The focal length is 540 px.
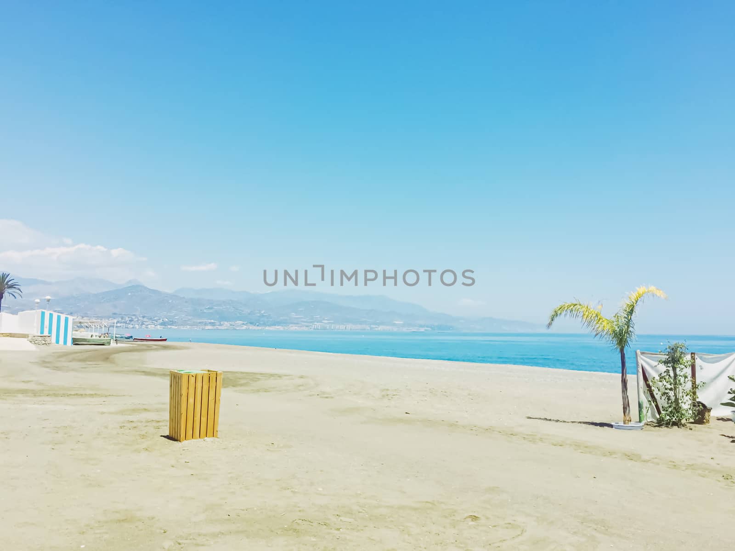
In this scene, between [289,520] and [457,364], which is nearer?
[289,520]

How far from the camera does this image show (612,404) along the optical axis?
60.2 ft

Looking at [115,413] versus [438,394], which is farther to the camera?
[438,394]

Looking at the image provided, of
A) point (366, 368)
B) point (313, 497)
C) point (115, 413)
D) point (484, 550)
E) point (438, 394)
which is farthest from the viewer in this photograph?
point (366, 368)

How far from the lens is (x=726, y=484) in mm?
8281

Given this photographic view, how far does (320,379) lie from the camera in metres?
22.4

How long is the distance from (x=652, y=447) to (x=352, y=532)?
26.0 feet

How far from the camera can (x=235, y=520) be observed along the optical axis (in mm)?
5766

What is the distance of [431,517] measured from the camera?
20.3ft

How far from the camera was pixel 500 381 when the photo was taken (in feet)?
86.7

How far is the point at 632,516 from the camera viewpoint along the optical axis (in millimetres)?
6574

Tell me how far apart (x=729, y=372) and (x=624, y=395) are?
3706 millimetres

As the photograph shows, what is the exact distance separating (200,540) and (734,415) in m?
13.3

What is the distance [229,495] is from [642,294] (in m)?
10.7

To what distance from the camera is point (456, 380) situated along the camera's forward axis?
25.2 m

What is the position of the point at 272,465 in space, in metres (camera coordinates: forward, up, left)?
(8.28, -2.91, 1.46)

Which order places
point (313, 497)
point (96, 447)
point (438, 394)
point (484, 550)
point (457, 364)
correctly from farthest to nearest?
point (457, 364) > point (438, 394) > point (96, 447) > point (313, 497) > point (484, 550)

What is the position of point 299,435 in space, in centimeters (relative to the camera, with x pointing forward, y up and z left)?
(1109, -329, 139)

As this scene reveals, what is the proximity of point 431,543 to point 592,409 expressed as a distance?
13325 mm

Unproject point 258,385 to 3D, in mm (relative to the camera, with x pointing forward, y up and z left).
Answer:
(20328, -4129, 4094)

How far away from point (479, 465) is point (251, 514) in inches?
173

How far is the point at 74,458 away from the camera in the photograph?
317 inches

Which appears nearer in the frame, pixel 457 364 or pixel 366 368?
pixel 366 368
